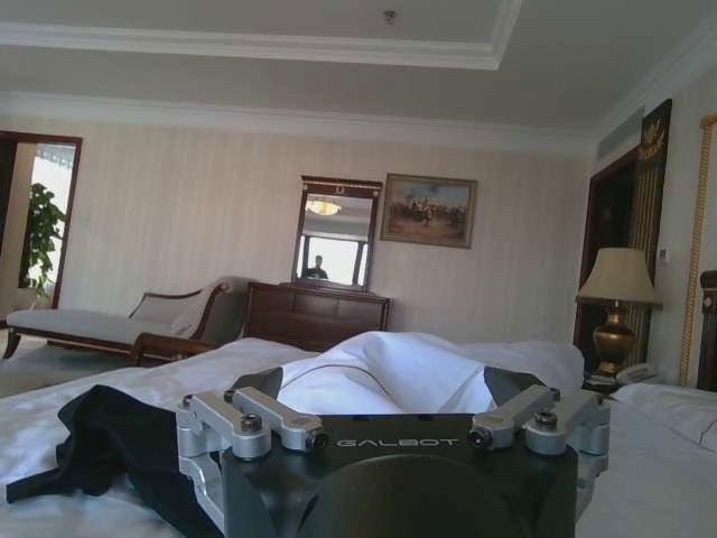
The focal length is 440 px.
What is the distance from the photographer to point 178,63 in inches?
128.62

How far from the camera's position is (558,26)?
2.372m

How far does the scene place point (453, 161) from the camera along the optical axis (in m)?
3.795

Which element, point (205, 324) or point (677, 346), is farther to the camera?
point (205, 324)

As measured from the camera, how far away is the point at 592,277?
8.057 ft

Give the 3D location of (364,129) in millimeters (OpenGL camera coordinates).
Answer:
(37, 1270, -3900)

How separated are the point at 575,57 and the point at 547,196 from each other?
4.151 ft

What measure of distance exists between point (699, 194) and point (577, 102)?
134.3 cm

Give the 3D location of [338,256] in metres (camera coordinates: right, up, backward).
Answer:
(-0.188, 0.149, -3.850)

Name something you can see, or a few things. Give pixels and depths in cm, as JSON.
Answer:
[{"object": "clothes", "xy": [106, 442], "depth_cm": 57.8}]

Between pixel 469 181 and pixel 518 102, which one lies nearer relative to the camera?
pixel 518 102

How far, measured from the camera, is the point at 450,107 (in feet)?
11.465

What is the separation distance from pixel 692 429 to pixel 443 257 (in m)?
2.518

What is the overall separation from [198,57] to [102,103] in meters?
1.680

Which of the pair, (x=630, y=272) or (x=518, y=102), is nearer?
(x=630, y=272)

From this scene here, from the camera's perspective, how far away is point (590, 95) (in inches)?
120.82

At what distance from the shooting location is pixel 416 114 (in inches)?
146.16

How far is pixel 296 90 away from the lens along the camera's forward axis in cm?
350.2
